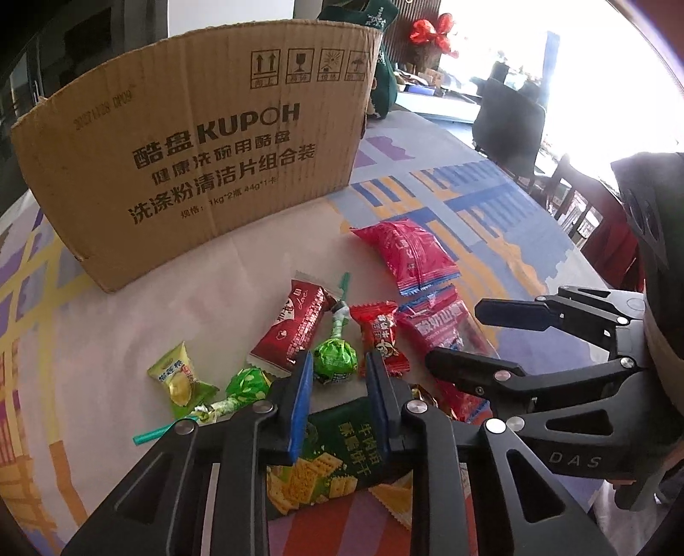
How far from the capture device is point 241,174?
0.152 m

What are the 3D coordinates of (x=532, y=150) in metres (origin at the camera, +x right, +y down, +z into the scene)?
(0.909, -0.656, 0.847)

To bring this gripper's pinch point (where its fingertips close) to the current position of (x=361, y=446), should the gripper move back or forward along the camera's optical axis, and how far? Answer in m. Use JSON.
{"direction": "back", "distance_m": 0.019}

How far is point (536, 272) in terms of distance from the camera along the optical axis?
0.213 m

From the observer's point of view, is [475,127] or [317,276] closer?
[317,276]

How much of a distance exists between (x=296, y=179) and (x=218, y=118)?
0.084m

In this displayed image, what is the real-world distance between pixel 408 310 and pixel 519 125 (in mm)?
1305

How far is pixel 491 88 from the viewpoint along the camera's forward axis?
816mm

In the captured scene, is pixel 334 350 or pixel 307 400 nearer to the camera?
pixel 307 400

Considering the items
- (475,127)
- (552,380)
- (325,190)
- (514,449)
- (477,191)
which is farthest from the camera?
(475,127)

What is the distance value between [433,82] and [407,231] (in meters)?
2.741

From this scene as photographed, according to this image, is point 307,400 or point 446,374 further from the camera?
point 446,374

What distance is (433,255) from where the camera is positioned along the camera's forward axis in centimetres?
16.5

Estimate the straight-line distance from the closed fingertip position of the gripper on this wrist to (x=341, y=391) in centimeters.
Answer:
2.2

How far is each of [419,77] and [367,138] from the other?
2451 millimetres

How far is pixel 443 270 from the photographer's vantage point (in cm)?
16.8

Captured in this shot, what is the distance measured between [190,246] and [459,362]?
0.624 ft

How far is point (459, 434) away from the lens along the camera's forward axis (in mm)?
67

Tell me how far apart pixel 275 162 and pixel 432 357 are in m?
0.157

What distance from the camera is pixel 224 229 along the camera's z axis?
0.595 ft

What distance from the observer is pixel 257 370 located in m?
0.120

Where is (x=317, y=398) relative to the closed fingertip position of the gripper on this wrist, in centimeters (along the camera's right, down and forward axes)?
(-1.1, 2.4, 0.3)

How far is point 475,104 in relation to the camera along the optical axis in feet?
6.972

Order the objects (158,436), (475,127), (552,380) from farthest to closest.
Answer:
(475,127), (158,436), (552,380)

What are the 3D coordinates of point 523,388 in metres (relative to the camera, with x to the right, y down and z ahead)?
(0.073, 0.038, 0.079)

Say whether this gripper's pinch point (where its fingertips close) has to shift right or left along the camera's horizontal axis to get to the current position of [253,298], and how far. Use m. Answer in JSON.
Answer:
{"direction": "left", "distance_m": 0.054}

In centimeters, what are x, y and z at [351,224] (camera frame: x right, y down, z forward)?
(1.0, -5.4, 20.8)
